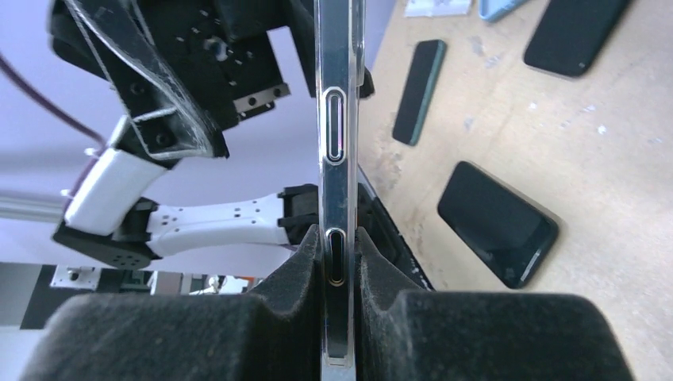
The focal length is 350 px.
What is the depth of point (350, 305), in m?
0.106
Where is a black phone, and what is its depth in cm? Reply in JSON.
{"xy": [498, 222], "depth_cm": 32.7}
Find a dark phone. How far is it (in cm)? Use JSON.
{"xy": [419, 91], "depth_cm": 48.5}
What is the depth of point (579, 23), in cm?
27.6
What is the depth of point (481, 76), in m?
0.386
